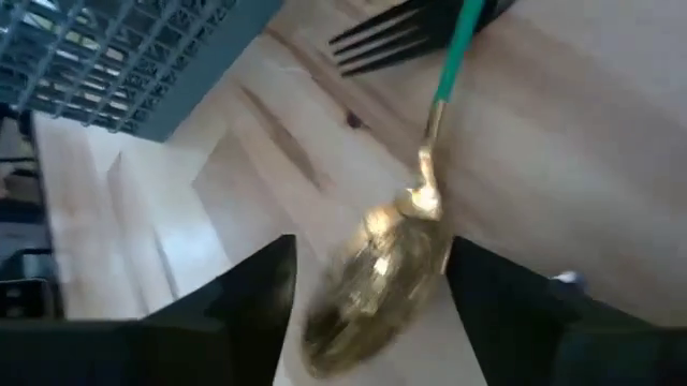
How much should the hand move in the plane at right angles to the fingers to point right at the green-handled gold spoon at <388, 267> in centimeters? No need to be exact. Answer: Right by 0 cm / down by 1 cm
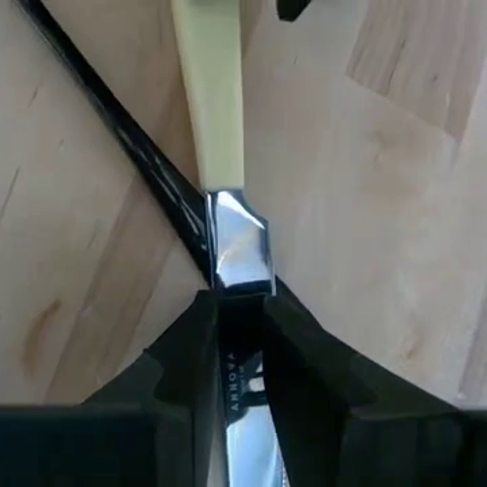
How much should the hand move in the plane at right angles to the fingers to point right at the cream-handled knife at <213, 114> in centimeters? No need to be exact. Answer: Left by 1 cm / up by 5 cm
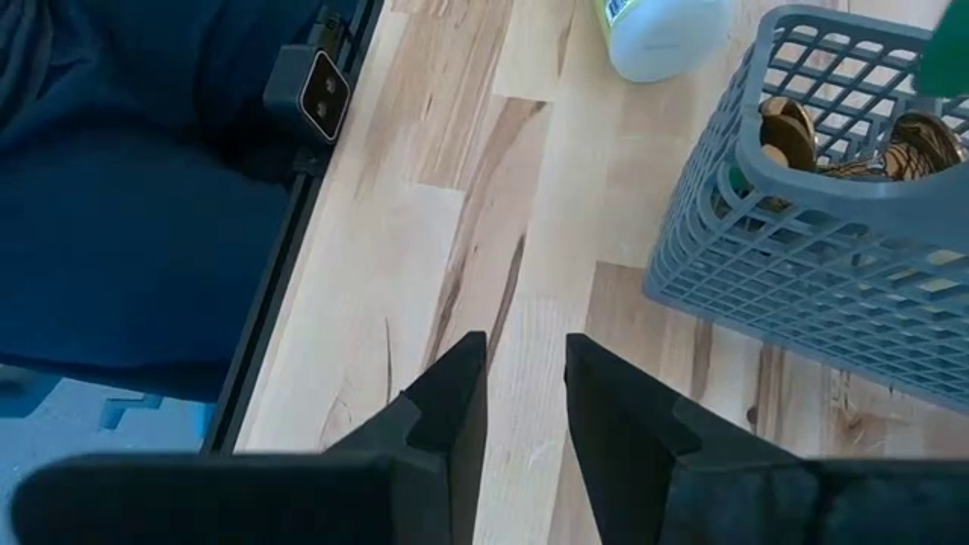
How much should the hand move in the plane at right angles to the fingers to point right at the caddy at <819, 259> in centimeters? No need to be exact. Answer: Right by 10 cm / up by 0 cm
